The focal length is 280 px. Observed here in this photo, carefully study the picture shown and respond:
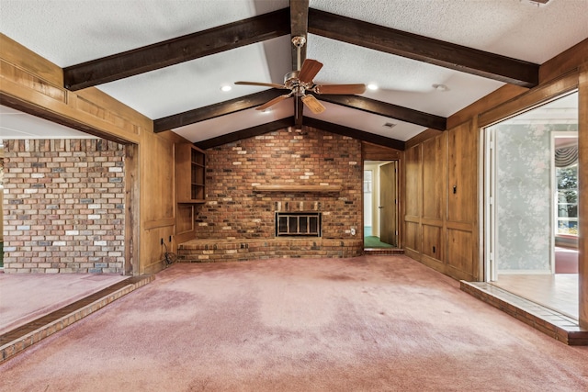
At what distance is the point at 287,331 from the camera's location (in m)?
2.39

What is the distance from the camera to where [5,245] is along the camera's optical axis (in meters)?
4.09

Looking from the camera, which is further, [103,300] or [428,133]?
[428,133]

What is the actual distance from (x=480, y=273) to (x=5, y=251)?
6519mm

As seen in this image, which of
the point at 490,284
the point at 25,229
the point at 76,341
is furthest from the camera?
the point at 25,229

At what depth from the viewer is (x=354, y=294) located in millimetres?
3406

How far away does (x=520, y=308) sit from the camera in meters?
2.65

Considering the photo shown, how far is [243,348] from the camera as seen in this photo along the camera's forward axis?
212cm

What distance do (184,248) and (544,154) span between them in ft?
19.7

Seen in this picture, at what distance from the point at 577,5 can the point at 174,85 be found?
381 centimetres

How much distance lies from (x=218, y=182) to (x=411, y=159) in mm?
4079

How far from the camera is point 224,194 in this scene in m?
6.18

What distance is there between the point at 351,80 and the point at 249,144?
3.00 m

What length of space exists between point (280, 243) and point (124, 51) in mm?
4017

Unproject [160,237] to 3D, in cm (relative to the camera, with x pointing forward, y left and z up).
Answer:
(462, 218, -67)

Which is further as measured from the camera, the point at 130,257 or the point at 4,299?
the point at 130,257

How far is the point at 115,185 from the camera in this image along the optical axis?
13.4 ft

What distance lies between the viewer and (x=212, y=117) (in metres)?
4.53

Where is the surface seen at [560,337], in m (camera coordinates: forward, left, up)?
(2.22, -2.09, -1.11)

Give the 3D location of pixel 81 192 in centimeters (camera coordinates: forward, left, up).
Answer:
(414, 310, 5)

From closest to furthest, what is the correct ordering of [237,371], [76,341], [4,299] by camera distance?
1. [237,371]
2. [76,341]
3. [4,299]

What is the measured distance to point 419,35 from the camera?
2670mm

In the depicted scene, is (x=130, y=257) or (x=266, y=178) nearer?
(x=130, y=257)
